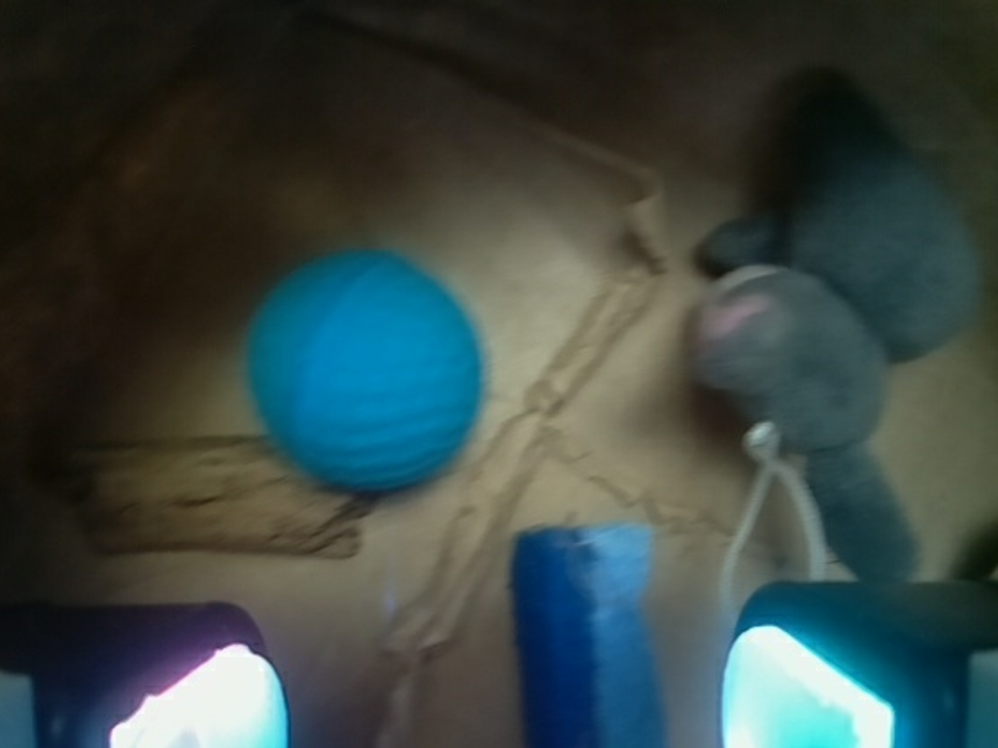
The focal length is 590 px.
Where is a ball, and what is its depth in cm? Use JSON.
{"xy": [366, 370], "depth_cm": 10.9}
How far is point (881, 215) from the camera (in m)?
0.114
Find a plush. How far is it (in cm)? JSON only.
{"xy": [834, 340], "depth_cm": 11.4}
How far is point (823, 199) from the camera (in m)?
0.117
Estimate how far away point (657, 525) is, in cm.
13.4
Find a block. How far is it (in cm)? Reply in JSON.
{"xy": [593, 688], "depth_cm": 11.2}
